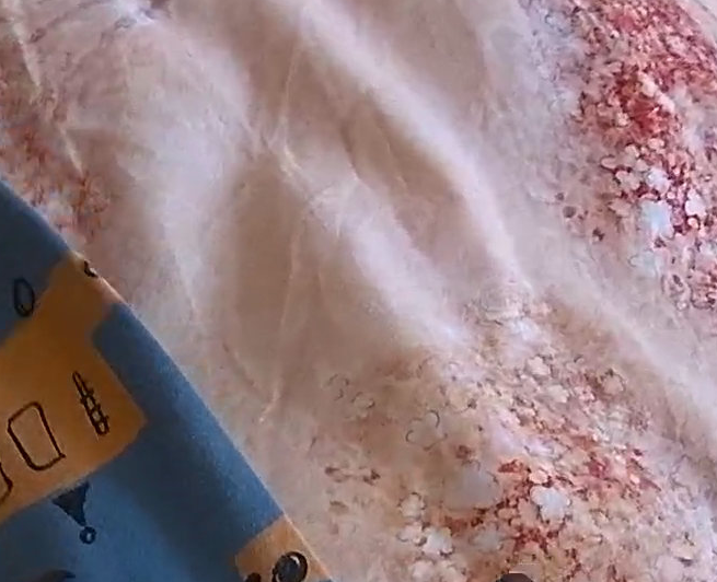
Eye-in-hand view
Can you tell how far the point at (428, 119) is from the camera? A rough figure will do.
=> 26 cm
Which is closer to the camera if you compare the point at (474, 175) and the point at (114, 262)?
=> the point at (114, 262)
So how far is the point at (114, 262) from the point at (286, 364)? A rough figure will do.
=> 6 cm
